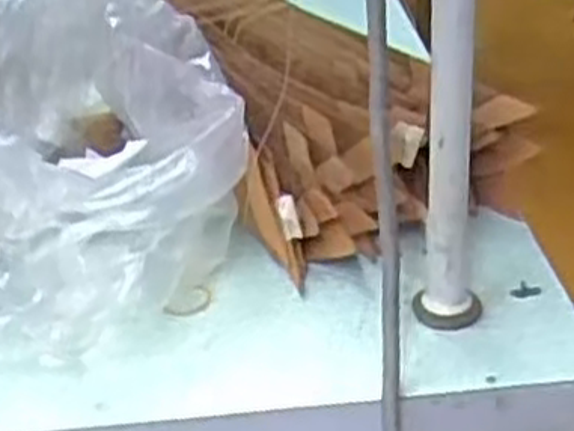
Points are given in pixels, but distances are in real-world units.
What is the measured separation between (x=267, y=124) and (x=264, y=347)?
0.115 meters

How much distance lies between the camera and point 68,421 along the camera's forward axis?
0.452 meters

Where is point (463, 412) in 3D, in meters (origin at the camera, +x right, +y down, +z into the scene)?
(0.071, 0.079, 0.437)

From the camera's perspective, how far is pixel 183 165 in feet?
1.406

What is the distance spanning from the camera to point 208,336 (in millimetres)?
476

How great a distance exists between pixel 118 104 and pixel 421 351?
0.202 m

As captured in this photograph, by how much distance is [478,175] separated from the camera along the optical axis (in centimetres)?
54.8

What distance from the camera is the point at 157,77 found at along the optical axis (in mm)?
521

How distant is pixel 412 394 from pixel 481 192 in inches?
6.15

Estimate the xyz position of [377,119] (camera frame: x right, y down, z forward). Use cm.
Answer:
(3.4, -3.6, 40.7)

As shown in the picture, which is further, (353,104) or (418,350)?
(353,104)

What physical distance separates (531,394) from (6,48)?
12.65 inches

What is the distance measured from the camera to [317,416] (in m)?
0.428

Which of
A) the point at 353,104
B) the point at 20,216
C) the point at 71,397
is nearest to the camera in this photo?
the point at 20,216

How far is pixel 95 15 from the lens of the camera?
566 mm

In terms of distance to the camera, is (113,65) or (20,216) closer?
(20,216)

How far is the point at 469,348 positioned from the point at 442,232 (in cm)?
5.0

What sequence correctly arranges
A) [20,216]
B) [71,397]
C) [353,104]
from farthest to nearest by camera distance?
[353,104] > [71,397] > [20,216]

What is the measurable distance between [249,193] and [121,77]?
0.302 ft

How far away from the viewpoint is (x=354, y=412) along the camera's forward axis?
16.88 inches

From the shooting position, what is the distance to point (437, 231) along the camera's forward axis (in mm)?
452

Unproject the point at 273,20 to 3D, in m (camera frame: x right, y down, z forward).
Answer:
(-0.008, -0.110, 0.617)

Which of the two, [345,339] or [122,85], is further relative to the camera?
[122,85]
